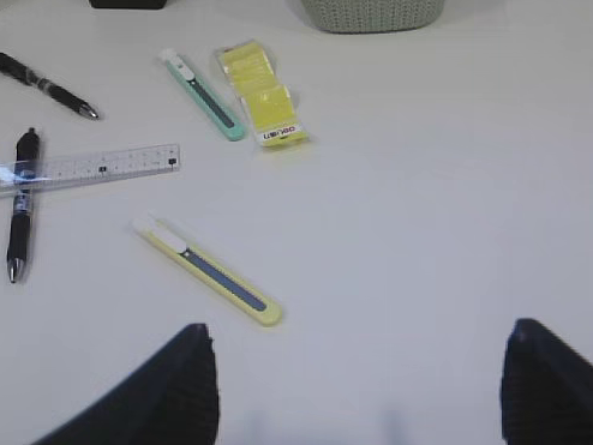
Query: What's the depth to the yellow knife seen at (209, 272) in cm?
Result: about 38.0 cm
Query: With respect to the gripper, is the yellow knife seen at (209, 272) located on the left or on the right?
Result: left
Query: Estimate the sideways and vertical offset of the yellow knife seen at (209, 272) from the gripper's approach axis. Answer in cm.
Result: left: 9.0 cm, then down: 11.8 cm
